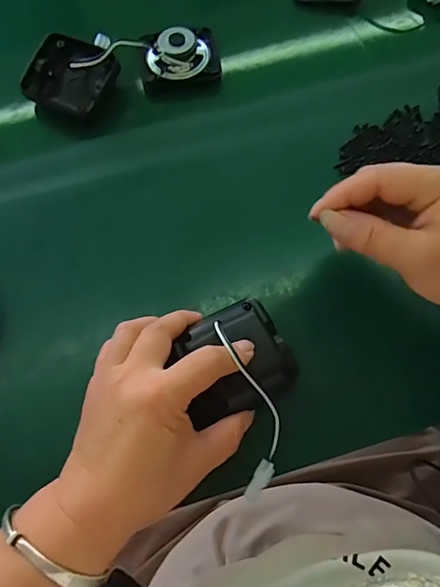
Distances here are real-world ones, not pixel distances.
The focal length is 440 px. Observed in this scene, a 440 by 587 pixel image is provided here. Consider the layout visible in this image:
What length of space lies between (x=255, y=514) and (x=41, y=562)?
0.230 meters

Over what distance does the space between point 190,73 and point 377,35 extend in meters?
0.181

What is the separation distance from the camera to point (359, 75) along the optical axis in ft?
1.303

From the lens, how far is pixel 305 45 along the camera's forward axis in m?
0.413

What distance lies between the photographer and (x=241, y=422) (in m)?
0.274

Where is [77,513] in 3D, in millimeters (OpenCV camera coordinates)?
(-71, 109, 220)

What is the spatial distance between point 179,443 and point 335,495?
0.259m

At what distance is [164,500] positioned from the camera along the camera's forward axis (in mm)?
235

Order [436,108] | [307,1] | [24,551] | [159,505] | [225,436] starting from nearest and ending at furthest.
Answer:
[24,551] → [159,505] → [225,436] → [436,108] → [307,1]

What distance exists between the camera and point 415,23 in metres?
0.421

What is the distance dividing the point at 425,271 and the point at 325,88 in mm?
247

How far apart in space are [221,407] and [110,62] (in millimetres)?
308

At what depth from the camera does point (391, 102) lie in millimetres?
387

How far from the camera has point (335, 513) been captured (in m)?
0.390

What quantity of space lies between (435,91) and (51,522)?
43.1 centimetres

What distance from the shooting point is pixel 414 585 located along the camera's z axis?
0.229 m

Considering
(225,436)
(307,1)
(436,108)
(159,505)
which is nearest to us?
(159,505)

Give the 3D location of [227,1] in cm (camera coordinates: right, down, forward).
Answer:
(1.2, -44.4, 67.2)

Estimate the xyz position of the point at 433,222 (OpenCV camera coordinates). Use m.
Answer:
(0.110, -0.037, 0.227)

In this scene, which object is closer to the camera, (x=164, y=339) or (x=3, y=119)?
(x=164, y=339)

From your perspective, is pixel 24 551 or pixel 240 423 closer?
pixel 24 551

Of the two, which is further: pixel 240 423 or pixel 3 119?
pixel 3 119

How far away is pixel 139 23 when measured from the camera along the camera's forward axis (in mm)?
691
